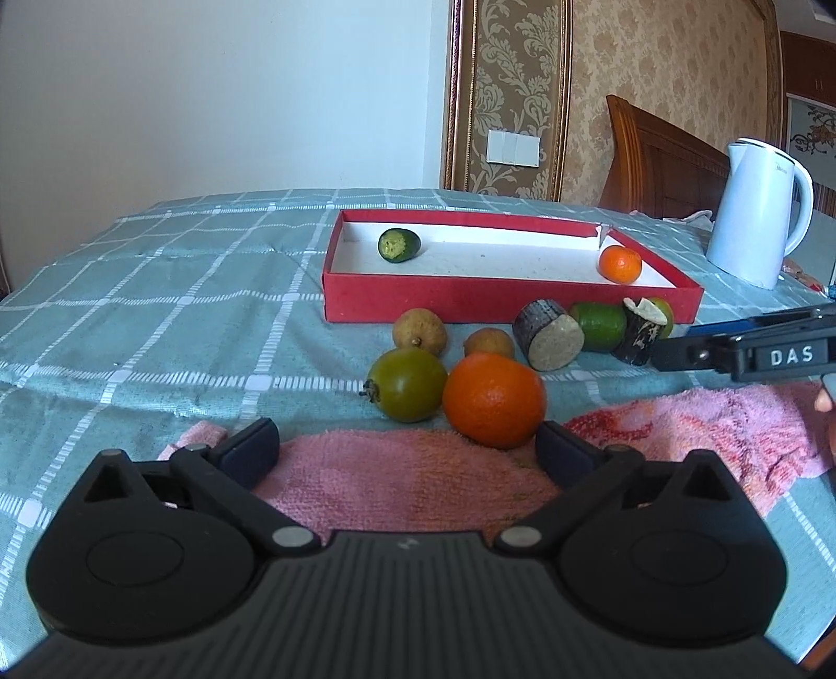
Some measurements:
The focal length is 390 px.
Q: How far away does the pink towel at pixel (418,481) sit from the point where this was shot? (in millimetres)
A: That's 122 millimetres.
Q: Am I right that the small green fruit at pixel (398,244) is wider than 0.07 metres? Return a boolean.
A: False
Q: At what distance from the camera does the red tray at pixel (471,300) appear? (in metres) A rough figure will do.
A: The depth is 0.25 metres.
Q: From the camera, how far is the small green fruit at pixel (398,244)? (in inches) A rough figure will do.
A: It's about 13 inches away.
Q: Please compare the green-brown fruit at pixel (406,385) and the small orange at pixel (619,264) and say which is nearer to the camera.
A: The green-brown fruit is closest.
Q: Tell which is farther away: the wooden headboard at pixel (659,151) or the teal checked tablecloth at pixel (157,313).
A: That would be the wooden headboard.
